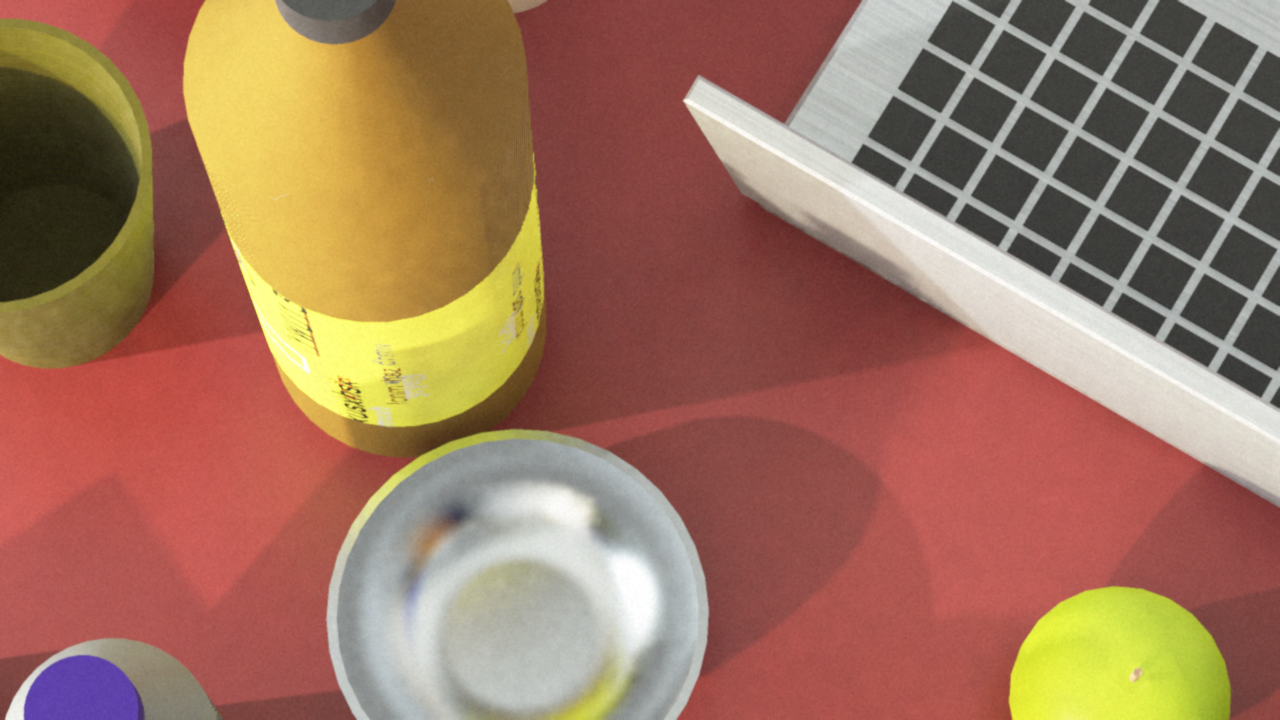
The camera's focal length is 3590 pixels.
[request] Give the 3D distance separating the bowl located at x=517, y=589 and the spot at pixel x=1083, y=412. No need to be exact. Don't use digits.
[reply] nineteen centimetres
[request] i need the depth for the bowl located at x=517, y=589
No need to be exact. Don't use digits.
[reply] one hundred twelve centimetres
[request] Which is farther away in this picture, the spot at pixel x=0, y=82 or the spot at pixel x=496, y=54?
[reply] the spot at pixel x=0, y=82
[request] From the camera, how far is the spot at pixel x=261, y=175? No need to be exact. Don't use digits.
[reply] ninety centimetres
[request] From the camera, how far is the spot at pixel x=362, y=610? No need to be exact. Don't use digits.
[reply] one hundred ten centimetres
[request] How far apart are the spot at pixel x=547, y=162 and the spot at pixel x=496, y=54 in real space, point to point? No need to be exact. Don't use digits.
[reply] twenty-five centimetres
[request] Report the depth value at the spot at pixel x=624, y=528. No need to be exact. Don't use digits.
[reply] one hundred eleven centimetres
